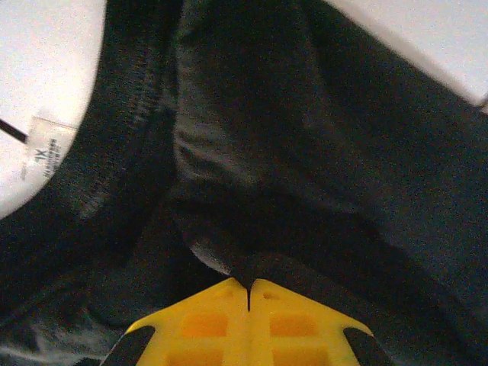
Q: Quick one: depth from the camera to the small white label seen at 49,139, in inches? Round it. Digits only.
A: 5
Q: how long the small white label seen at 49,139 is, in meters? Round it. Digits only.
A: 0.03
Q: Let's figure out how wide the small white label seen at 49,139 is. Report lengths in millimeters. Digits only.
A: 16
